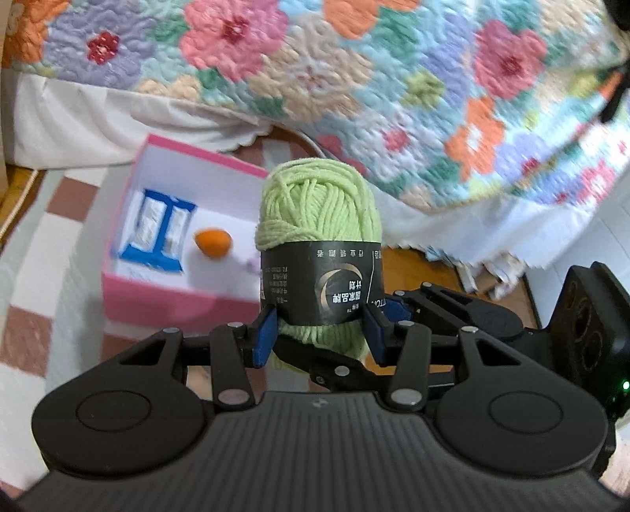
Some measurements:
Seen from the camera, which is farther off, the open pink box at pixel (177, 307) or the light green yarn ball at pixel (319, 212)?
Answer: open pink box
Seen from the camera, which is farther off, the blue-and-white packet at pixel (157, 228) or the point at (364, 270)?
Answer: blue-and-white packet at pixel (157, 228)
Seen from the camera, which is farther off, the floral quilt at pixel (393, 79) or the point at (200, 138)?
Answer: point at (200, 138)
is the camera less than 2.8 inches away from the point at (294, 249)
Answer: no
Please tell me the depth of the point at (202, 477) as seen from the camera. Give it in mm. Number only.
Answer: 36
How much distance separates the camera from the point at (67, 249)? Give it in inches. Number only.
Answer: 10.0
